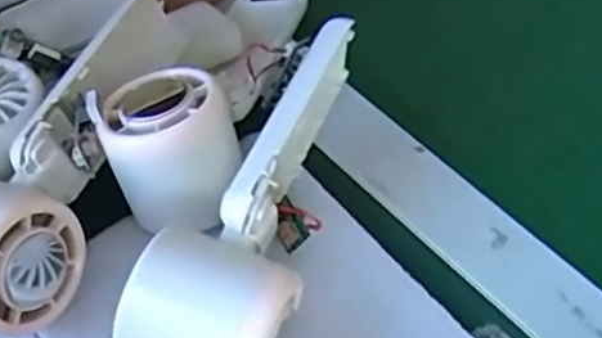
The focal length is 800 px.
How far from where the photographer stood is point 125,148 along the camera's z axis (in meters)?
0.313

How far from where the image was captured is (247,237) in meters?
0.303

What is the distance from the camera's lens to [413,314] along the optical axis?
1.123 feet

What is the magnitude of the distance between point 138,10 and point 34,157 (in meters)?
0.084

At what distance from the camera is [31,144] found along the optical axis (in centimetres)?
31.4

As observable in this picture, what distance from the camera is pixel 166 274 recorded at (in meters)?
0.285

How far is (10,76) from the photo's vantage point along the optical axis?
338 millimetres

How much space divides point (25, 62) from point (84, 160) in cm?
6.5

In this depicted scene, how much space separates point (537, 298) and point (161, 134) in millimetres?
178

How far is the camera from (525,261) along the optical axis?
37.1cm

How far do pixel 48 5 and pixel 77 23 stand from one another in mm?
21

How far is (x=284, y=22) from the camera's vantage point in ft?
1.414

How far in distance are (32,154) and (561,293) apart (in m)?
0.232

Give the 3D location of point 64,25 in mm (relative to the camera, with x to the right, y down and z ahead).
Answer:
(-128, -79, 419)

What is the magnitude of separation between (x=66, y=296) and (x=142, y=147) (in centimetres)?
6.8

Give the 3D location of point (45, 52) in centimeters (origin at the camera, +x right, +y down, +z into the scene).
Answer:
(-11.5, -5.3, 34.7)

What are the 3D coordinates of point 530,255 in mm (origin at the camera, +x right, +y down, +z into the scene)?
(99, 38, 372)

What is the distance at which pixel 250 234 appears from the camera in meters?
0.303
